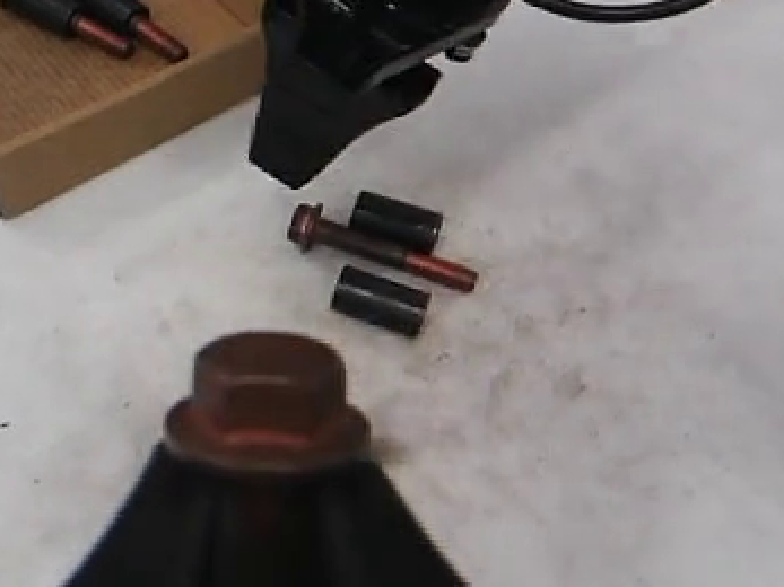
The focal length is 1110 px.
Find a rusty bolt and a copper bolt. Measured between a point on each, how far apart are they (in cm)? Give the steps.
Rusty bolt: at (269, 409), depth ≈ 10.5 cm
Copper bolt: at (310, 229), depth ≈ 43.1 cm
Gap across the image ≈ 2.8 cm
Depth gap = 43.1 - 10.5 = 32.6 cm
Straight-line distance = √(gap across the image² + depth gap²) = √(2.8² + 32.6²) = 32.7 cm
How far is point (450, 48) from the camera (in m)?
0.333
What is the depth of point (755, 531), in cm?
37.2
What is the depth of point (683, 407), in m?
0.400
